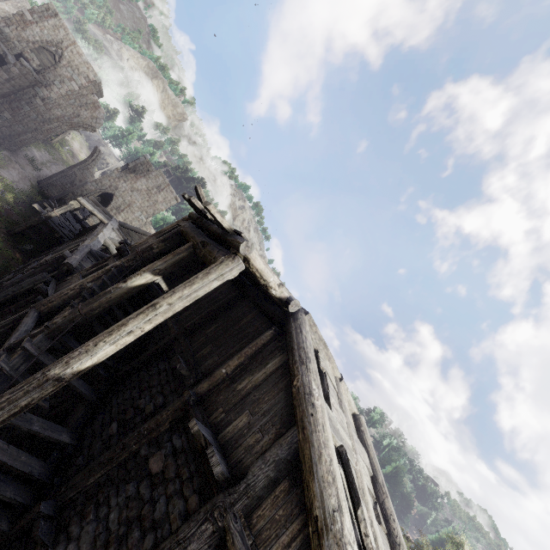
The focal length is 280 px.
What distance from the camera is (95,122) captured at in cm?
2756

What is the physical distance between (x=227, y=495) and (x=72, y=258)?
10.9 meters

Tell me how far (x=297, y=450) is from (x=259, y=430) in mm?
842

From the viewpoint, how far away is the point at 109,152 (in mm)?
70250

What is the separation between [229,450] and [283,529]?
1.46 meters

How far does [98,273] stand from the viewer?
8523 millimetres

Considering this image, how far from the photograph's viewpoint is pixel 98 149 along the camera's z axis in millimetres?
28234

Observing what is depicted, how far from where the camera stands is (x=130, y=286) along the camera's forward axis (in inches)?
271

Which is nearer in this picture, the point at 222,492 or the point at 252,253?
the point at 222,492

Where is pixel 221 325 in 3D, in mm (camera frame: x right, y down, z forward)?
(-1505, 1409, 7707)

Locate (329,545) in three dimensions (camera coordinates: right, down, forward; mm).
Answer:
(621, 3073, 3127)

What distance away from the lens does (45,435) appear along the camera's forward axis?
18.8 feet

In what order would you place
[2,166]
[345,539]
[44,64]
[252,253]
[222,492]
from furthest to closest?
[44,64] → [2,166] → [252,253] → [222,492] → [345,539]

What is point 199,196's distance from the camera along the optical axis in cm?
824

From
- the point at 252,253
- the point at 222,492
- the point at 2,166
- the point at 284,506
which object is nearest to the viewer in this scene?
the point at 284,506

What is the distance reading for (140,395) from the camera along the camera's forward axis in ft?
21.7

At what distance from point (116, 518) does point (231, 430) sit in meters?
2.17

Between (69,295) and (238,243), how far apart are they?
20.3 ft

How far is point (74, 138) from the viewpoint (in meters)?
54.8

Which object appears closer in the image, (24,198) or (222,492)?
(222,492)

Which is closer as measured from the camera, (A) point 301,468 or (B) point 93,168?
(A) point 301,468

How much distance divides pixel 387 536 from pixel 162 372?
654 cm

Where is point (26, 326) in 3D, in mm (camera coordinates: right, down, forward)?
(-6428, 1343, 7105)
